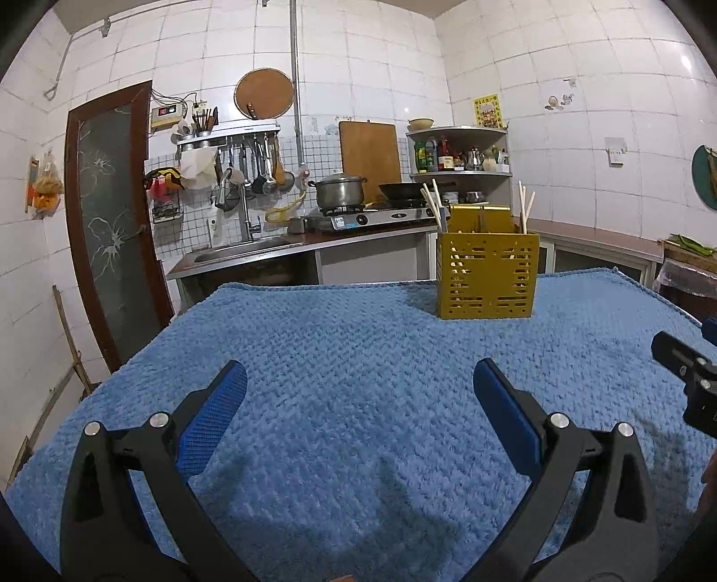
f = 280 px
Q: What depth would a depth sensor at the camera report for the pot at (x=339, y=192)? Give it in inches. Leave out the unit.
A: 50.1
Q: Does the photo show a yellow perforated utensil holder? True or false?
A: True.
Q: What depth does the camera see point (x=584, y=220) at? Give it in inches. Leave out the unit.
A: 48.6
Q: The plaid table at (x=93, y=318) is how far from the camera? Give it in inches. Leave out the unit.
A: Not in this picture.
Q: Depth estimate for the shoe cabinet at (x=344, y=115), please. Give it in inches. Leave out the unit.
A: Not in this picture.
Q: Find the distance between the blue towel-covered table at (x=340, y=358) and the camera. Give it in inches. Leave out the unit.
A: 12.5
